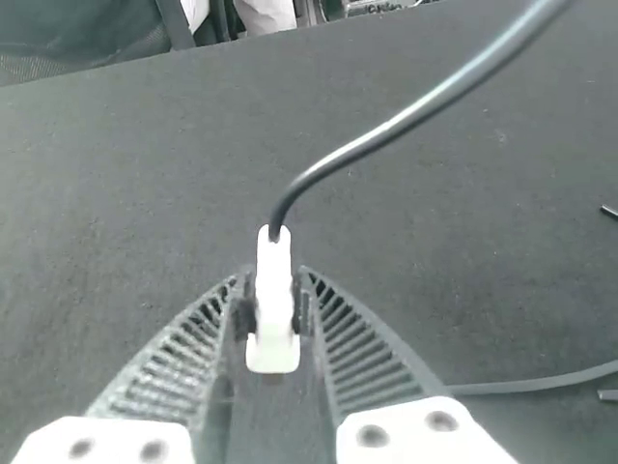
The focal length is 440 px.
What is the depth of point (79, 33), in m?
0.688
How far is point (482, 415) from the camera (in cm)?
19.8
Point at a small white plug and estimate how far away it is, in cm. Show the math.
Location: (272, 319)
Edges: (272, 242), (272, 373)
Size in the image = 373 − 242 = 131 px
Actual size ≈ 4.1 cm
Depth = focal length × actual size ÷ size in the image = 440 × 4.1 ÷ 131 = 13.8 cm
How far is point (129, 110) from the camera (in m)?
0.365
